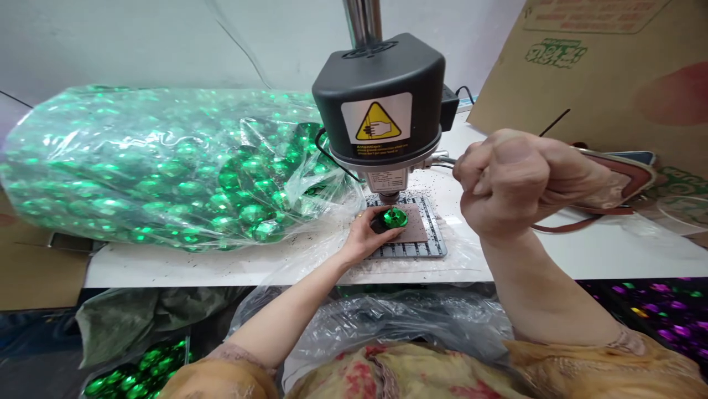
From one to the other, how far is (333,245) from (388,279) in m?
0.141

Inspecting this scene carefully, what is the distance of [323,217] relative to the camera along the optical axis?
0.354 m

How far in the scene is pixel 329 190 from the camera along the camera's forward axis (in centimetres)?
44.4

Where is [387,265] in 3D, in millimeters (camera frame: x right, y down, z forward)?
(69, 170, 338)

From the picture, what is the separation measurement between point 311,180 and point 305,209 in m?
0.083

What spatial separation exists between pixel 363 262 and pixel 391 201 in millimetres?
194

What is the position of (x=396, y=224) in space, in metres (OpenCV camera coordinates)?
(0.084, 0.062, 0.322)

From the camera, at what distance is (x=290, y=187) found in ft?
1.065

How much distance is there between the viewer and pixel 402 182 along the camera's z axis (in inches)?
7.48

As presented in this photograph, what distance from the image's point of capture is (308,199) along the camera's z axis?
35.9cm

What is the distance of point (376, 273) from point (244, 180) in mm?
385

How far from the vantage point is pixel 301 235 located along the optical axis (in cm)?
42.9

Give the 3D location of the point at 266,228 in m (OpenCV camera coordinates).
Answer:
(-0.157, 0.070, 0.318)

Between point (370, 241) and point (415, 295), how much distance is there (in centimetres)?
23.4

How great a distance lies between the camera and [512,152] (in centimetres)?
8.2

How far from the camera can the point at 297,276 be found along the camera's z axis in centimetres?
36.8

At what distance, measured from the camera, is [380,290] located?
70.0cm
